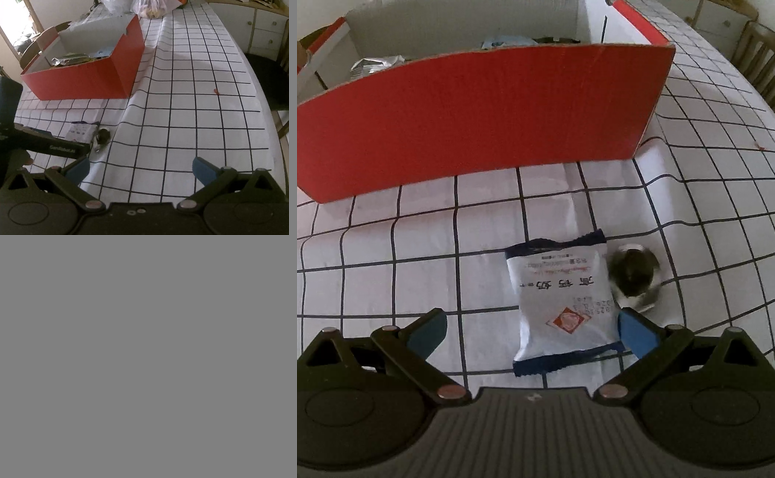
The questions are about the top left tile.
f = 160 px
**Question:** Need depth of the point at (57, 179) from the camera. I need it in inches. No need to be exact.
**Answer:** 3 in

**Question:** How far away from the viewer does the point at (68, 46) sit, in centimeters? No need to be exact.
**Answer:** 46 cm

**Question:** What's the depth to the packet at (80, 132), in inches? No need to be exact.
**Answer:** 11 in

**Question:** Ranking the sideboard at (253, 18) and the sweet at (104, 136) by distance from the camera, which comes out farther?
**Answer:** the sideboard

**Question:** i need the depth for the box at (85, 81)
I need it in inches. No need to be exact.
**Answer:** 12 in

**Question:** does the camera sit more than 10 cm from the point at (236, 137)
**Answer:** yes

